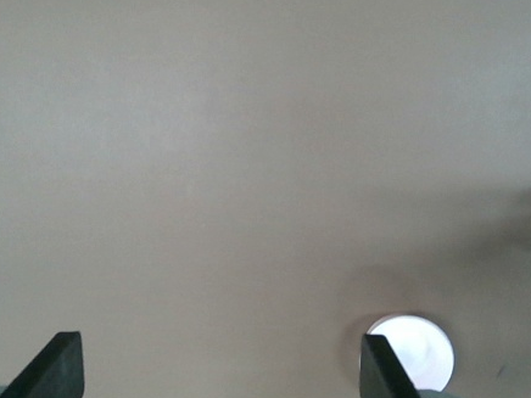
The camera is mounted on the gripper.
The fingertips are 48 cm off the table.
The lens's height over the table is 64 cm.
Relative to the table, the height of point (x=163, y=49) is 0 cm.
